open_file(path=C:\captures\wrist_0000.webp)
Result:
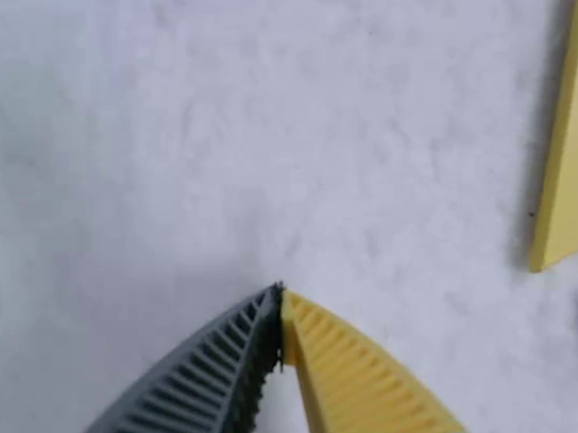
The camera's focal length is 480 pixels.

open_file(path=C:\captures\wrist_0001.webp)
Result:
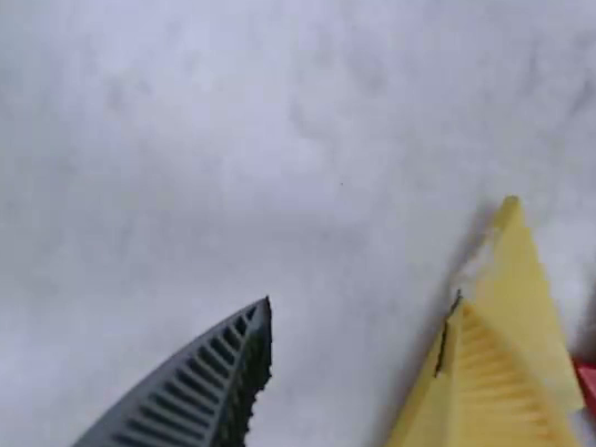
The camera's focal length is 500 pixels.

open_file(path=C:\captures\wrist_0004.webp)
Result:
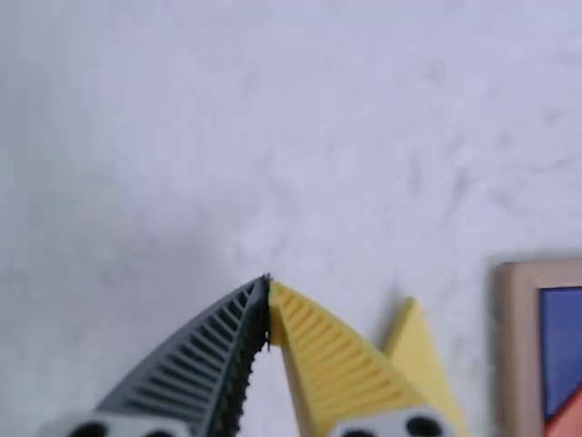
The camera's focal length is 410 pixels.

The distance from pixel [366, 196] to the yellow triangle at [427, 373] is 7 centimeters.
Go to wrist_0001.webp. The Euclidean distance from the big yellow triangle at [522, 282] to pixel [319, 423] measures 7 centimeters.
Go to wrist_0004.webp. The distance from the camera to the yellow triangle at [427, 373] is 15 centimeters.
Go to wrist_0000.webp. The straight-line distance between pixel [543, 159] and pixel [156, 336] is 12 centimeters.
